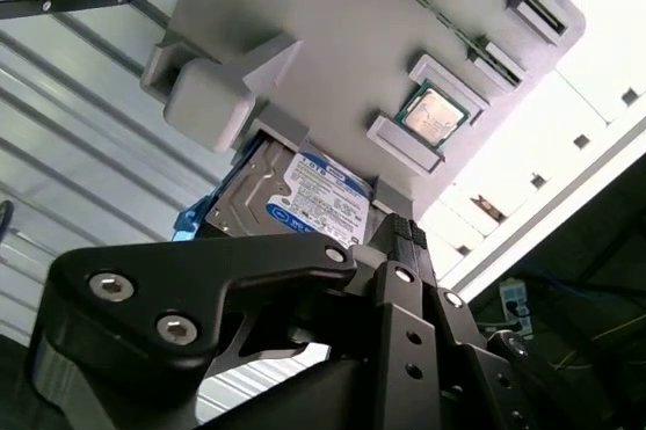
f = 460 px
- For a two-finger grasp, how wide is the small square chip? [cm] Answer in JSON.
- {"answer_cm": 3.5}
